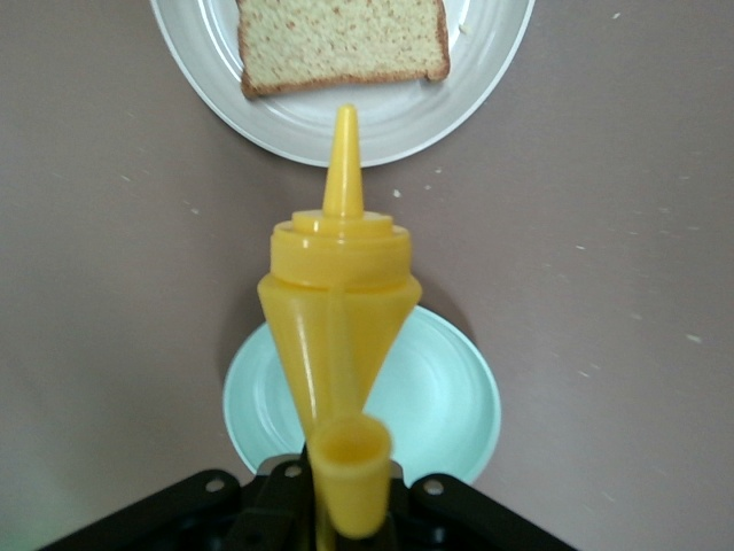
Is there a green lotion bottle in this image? nope
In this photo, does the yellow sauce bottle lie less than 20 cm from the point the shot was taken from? yep
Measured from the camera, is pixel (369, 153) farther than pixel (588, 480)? nope
